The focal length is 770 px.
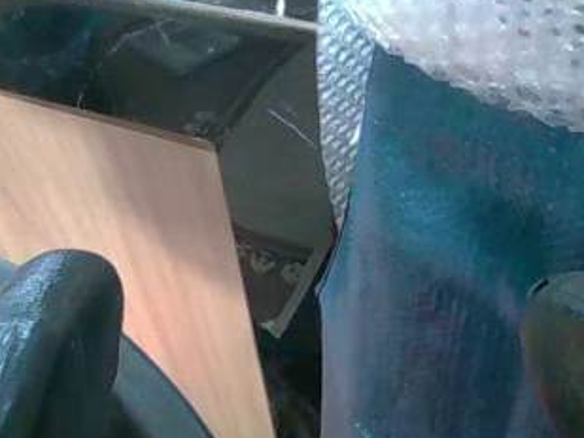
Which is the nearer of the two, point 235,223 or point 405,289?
point 405,289

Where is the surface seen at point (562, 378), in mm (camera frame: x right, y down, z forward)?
(32, 19, 93)

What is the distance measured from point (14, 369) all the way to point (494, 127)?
0.572 ft

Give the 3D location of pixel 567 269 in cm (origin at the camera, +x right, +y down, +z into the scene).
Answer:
(8.2, 1.5, 23.2)

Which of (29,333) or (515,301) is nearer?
(29,333)

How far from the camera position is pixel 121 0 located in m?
0.400

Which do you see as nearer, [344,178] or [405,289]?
[405,289]

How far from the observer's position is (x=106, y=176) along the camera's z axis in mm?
549

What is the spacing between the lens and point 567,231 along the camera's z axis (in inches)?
8.81

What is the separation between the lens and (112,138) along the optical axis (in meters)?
0.514

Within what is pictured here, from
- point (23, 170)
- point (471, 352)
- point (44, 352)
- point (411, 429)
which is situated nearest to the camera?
point (44, 352)

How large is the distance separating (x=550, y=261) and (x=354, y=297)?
12.1 centimetres

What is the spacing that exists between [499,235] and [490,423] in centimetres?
8.9

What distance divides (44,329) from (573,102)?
15.1 cm

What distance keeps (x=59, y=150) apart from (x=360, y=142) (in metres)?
0.337

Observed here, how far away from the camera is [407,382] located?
32.1cm

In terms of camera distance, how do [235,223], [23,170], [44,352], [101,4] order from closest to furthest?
[44,352]
[101,4]
[235,223]
[23,170]

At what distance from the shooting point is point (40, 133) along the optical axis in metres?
0.557

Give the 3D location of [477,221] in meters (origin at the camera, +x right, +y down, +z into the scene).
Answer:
(0.059, 0.001, 0.247)

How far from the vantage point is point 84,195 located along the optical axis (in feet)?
1.913

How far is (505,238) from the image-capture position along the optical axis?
242 millimetres

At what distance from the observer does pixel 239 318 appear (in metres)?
0.596

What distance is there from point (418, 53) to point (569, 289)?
0.416ft
